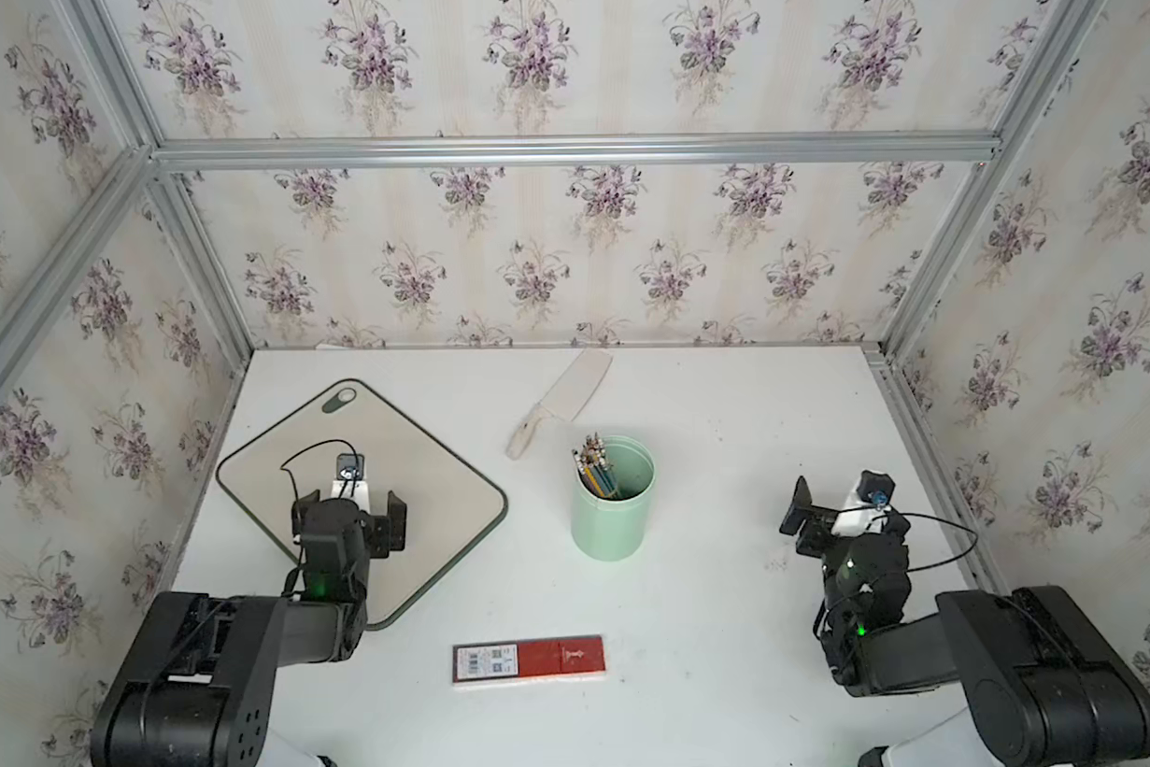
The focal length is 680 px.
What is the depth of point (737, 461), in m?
1.091
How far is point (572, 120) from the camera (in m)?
0.969
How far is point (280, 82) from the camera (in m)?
0.918
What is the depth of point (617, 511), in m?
0.876
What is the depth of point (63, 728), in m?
0.805
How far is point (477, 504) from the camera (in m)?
1.010
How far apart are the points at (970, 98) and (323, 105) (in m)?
0.890
